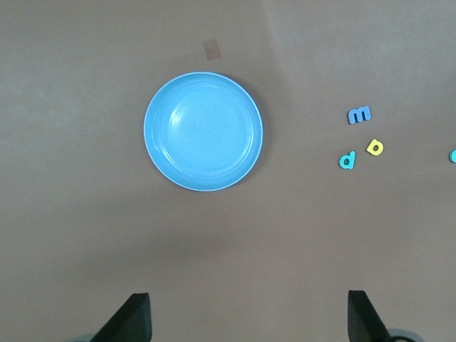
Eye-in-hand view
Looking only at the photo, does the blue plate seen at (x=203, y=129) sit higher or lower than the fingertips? higher
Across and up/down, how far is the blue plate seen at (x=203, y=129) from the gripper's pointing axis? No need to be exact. left by 11 centimetres, up by 10 centimetres
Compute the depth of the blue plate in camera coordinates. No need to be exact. around 57 centimetres
